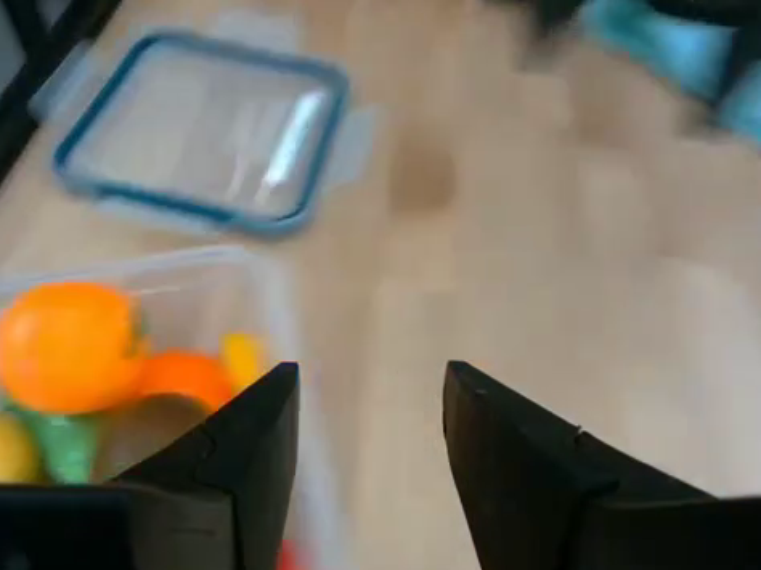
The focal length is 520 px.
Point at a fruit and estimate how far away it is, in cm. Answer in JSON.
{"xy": [69, 346], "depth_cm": 18.9}
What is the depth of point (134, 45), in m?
0.393
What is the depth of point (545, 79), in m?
0.437
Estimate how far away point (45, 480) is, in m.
0.206
